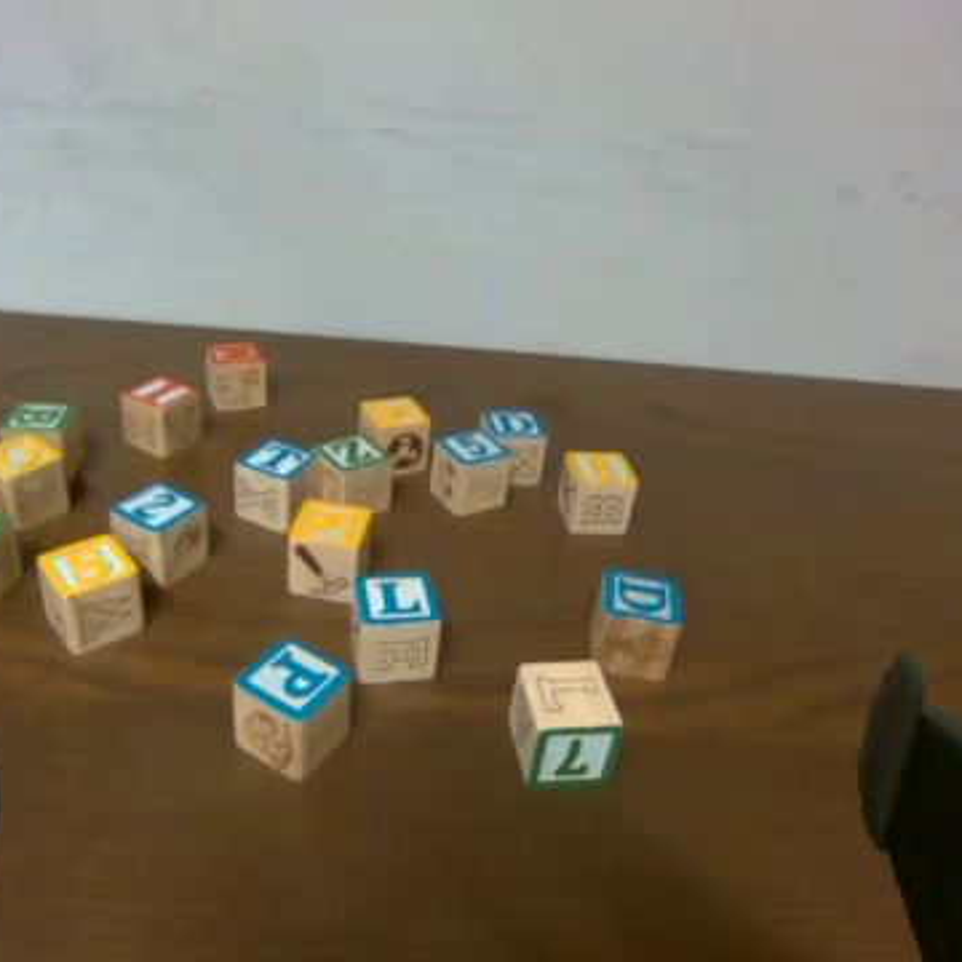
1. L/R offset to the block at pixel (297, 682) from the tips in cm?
left by 4.2
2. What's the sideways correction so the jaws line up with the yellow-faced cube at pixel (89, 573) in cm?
left by 12.8
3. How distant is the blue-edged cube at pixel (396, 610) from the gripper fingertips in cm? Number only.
22.9
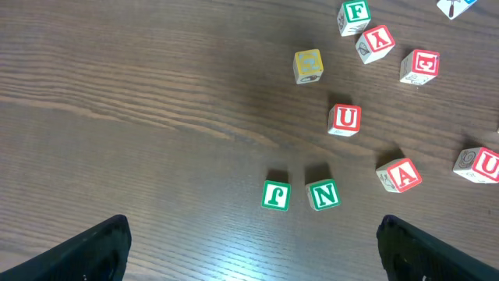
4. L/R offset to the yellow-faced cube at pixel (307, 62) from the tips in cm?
right by 6.9
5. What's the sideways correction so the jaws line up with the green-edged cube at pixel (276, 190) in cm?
right by 2.9
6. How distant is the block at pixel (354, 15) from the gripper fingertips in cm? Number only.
31.9
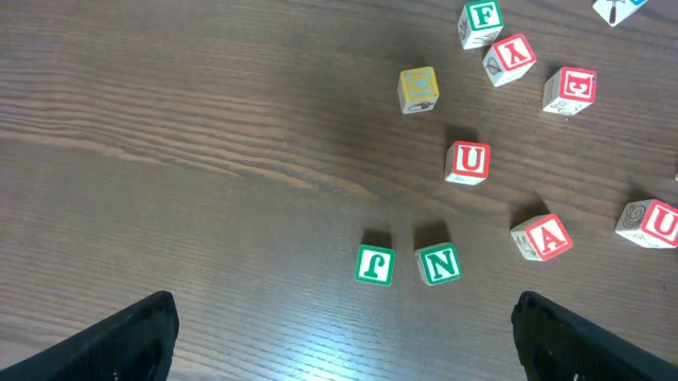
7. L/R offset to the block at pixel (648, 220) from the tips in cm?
right by 25.1
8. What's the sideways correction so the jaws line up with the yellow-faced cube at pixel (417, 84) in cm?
right by 7.0
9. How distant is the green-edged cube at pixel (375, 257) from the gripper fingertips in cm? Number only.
19.6
